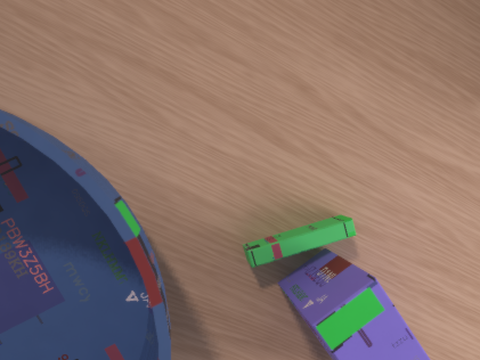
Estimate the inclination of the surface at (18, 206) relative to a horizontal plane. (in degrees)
0 deg
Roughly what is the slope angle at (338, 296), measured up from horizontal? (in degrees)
90 deg
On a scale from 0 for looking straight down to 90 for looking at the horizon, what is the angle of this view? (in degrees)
7 deg
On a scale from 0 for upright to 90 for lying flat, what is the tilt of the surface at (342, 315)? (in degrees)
90 deg
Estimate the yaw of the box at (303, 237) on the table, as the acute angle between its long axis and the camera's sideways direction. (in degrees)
16 deg
